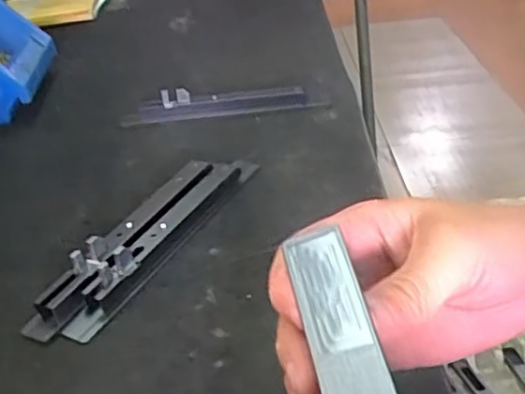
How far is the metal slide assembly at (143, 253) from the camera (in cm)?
45.7
